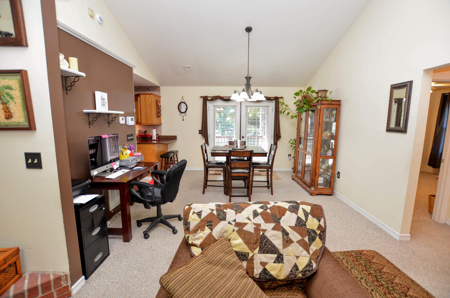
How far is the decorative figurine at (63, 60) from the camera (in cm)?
181.7
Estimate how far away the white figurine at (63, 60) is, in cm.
181.7
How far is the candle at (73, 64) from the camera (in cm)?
195.0
